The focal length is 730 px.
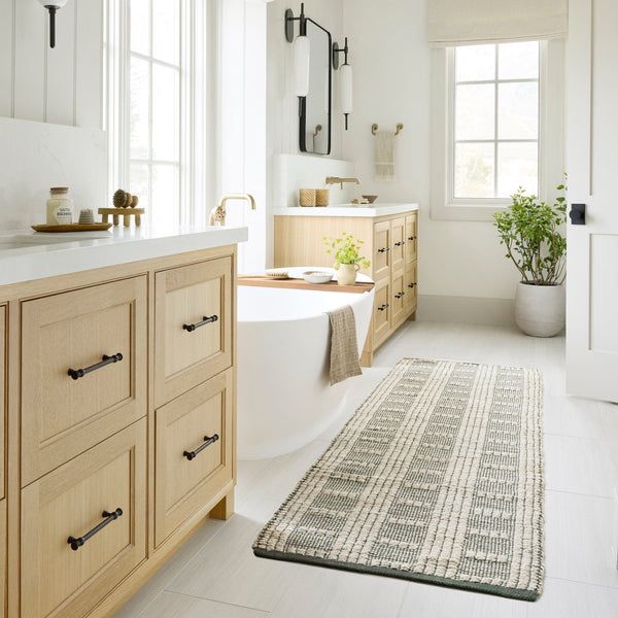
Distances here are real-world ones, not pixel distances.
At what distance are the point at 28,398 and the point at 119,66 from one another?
2.15 metres

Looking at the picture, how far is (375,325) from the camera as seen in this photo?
4.46 meters

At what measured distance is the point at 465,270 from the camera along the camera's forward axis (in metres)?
5.80

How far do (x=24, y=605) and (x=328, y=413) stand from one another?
1.94 metres

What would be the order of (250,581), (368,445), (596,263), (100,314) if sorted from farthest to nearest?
(596,263), (368,445), (250,581), (100,314)

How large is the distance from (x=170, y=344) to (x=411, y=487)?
3.70 feet

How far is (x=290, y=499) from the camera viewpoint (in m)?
2.43

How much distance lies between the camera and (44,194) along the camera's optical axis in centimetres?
222

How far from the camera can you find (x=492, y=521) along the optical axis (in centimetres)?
227

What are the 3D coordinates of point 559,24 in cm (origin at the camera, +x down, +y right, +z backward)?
(-206, 181, -530)

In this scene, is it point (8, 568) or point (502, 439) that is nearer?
point (8, 568)

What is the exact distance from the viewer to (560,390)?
3.84 meters

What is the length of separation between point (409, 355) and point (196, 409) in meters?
2.81

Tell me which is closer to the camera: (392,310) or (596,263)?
(596,263)

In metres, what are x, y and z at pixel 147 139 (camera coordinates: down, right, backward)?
(-0.78, -0.74, -3.39)

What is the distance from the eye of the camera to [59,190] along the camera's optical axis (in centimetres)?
206

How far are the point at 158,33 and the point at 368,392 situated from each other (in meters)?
2.02

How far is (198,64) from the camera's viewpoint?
150 inches

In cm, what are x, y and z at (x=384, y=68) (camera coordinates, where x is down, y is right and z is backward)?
(-190, 60, -579)

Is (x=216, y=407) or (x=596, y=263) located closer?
(x=216, y=407)

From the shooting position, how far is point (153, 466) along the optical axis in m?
1.78

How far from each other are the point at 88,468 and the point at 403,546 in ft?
3.29

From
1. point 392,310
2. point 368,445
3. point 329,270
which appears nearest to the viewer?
point 368,445
